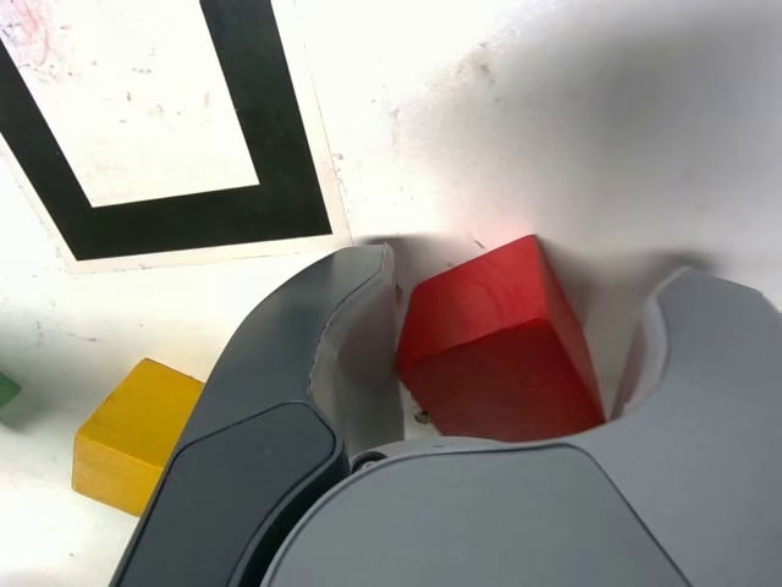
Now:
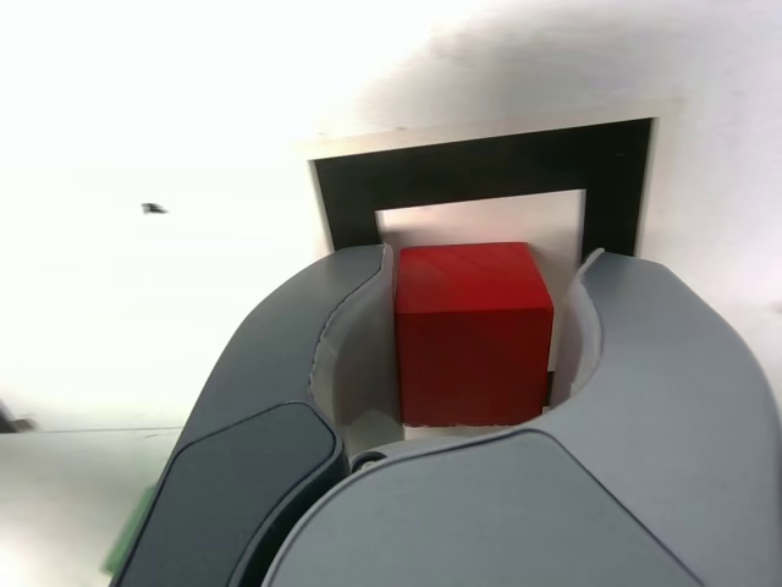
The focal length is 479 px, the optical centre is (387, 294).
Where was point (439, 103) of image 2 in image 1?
out of view
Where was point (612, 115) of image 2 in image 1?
out of view
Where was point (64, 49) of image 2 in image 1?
out of view
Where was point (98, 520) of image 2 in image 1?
out of view
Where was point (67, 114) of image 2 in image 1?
out of view
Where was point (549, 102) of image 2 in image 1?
out of view
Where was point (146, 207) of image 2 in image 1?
out of view
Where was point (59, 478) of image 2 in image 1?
out of view
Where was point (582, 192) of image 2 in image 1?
out of view
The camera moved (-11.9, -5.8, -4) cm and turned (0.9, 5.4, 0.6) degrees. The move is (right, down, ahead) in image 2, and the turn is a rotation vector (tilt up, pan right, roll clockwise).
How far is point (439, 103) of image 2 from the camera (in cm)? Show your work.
Match in image 1: out of view, so can't triangulate
Depth by eye ≈ 13.2 cm
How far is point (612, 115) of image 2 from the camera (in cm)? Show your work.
Match in image 1: out of view, so can't triangulate
Depth by eye ≈ 12.9 cm
